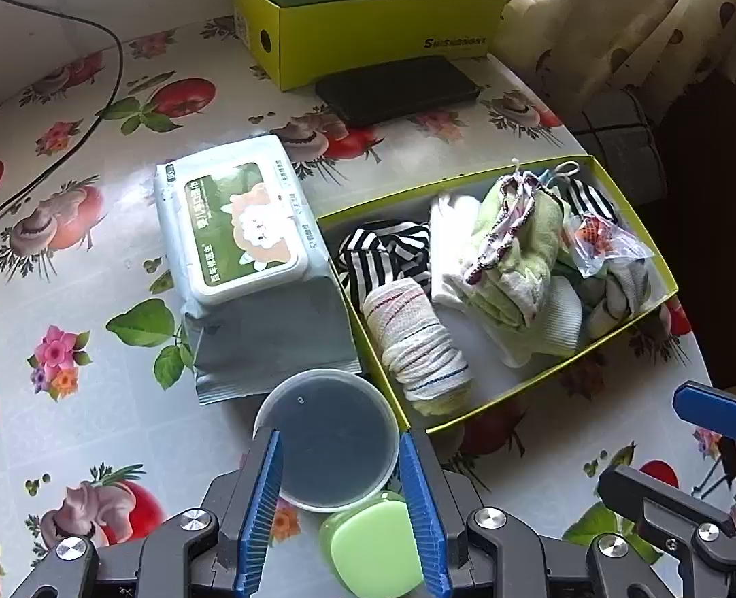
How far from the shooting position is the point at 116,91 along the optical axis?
35.7 centimetres

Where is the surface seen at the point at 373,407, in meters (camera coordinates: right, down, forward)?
(0.003, 0.053, 0.200)

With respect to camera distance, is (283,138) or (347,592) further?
(283,138)

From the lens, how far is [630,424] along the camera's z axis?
0.276m

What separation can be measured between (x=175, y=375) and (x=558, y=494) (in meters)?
0.274

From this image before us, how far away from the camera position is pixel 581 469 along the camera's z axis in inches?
10.11

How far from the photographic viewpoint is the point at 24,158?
30.6cm

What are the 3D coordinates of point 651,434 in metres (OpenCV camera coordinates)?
(0.238, 0.105, 0.275)

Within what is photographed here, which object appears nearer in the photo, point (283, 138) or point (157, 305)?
point (157, 305)

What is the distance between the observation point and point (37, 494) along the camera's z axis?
0.641 ft

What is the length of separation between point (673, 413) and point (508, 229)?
240 millimetres

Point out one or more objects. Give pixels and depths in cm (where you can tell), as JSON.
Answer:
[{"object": "round clear tub", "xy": [327, 435]}, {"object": "small green case", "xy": [375, 551], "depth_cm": 16.8}]

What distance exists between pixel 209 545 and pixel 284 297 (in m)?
0.158

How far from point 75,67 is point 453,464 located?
1.908ft

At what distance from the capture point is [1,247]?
0.264 m

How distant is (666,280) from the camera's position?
0.308 meters

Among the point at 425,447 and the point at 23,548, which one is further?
the point at 23,548

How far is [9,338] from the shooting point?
0.235 metres
